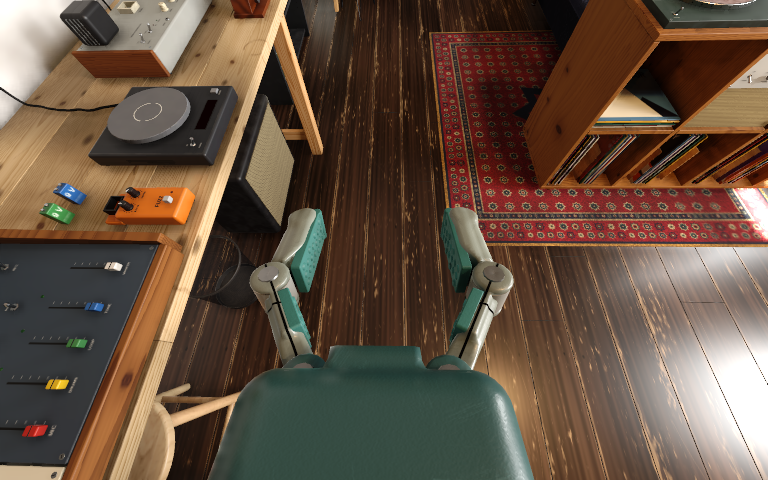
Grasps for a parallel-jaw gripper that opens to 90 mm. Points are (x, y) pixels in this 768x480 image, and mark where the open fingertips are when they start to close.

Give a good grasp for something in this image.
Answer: [[54, 397], [67, 371]]

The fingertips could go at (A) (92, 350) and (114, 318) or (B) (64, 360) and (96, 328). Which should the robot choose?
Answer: B

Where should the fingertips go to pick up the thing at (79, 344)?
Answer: [[75, 355], [85, 332]]

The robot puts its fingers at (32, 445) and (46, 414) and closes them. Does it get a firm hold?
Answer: Yes

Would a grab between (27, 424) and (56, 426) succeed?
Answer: Yes

